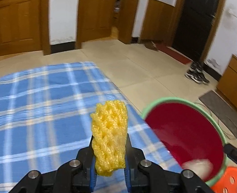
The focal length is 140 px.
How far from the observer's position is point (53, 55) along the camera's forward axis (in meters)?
1.606

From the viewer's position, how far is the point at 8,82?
0.273 meters

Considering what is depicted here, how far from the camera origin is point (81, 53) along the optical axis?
1.718 metres

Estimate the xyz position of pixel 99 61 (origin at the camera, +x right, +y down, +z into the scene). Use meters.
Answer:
(-0.227, -0.422, 1.615)

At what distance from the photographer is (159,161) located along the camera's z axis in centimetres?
19.9

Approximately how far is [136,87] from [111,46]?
3.426 feet

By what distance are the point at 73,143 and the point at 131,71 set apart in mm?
1410

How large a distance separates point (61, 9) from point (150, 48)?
61.85 inches

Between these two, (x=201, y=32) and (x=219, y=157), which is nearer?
(x=219, y=157)

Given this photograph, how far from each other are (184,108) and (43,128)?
34.8 centimetres

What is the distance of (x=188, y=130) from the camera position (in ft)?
1.250

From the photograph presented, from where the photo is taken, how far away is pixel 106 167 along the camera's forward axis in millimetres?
78

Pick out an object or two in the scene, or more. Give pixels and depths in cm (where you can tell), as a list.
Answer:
- blue checked tablecloth [24,115]: 21.8 cm
- yellow foam fruit net [110,133]

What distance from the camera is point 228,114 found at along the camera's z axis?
124.1 cm

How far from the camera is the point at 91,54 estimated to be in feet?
5.715

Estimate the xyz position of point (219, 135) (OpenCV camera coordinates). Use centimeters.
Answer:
(26.8, 9.9, 28.3)

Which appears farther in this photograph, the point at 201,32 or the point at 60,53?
the point at 201,32

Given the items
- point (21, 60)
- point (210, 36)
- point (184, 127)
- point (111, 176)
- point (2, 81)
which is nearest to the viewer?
point (111, 176)
